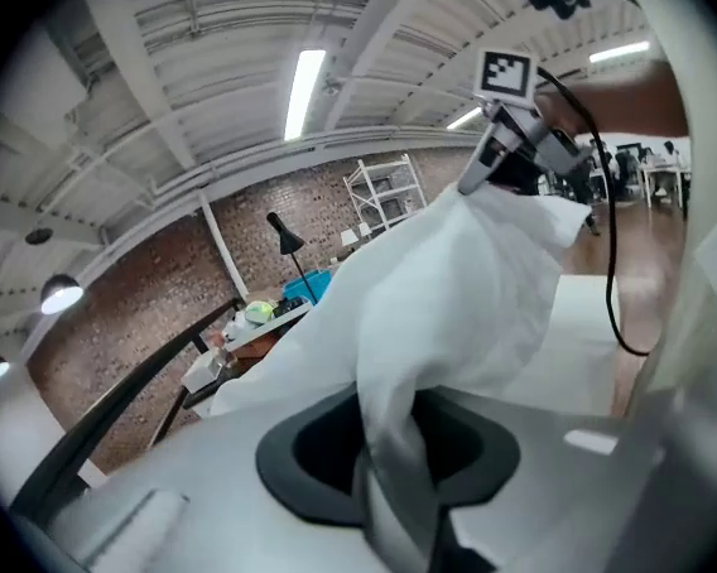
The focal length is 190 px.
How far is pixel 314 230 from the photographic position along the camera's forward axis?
2919 mm

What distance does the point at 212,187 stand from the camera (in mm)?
2264

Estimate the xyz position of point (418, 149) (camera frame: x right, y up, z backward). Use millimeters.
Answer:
(1272, 3076, -3615)

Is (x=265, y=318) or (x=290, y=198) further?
(x=290, y=198)

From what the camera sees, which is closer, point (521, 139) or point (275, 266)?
point (521, 139)

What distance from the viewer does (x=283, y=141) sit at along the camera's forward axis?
85.21 inches

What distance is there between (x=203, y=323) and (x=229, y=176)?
229.3 cm

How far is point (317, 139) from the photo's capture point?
2.426 metres

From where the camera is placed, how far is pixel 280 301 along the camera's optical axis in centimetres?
112.7

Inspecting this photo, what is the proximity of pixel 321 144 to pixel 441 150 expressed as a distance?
308.4 cm

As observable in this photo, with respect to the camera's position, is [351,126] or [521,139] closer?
[521,139]

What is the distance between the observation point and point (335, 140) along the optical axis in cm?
261.9

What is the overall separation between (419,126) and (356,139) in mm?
1365

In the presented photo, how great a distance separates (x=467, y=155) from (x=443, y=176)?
151.5 centimetres

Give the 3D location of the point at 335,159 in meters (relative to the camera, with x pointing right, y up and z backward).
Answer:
(-0.430, 2.158, -2.933)

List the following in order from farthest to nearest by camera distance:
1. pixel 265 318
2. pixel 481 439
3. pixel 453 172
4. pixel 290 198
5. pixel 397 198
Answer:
pixel 453 172
pixel 397 198
pixel 290 198
pixel 265 318
pixel 481 439

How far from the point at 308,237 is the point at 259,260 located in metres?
0.802

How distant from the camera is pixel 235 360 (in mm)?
783

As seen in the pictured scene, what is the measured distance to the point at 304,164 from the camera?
2758 millimetres

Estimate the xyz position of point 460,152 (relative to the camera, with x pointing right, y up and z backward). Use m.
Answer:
(2.667, 3.693, -4.143)

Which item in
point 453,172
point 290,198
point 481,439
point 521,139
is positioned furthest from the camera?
point 453,172

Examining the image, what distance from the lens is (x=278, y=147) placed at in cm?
223.8

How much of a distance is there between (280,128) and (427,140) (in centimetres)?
324.0
